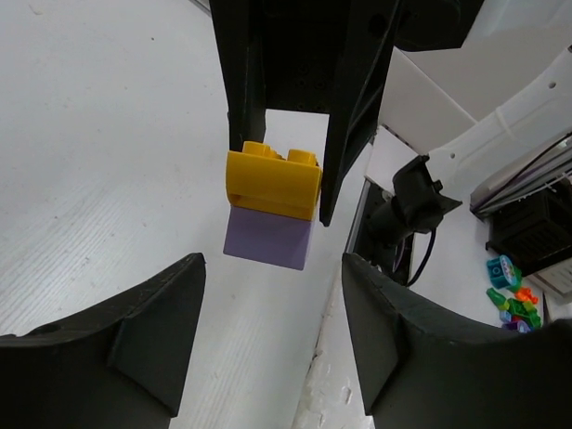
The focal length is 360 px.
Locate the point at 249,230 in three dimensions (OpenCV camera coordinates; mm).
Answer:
(-14, 6, 134)

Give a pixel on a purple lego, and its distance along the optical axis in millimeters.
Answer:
(268, 239), 135 millimeters

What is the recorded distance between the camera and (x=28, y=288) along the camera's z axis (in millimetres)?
303

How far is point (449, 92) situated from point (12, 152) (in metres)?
0.71

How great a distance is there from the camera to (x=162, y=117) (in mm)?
481

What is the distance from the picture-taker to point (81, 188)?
37.2 centimetres

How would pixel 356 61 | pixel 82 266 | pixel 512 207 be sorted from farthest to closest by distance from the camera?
pixel 512 207 > pixel 82 266 > pixel 356 61

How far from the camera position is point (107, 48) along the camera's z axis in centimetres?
49.2

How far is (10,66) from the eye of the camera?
1.318 ft

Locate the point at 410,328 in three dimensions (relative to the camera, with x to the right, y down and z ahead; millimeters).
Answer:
(25, 23, 72)

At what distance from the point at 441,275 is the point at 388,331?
2.001 feet

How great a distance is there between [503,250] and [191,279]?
31.61 inches

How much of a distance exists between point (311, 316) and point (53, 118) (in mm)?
371

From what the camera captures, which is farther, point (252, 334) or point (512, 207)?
point (512, 207)

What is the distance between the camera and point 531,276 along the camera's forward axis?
0.75 m

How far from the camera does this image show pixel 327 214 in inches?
6.11

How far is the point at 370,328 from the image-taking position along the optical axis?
93 millimetres

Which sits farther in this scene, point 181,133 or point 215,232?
point 181,133
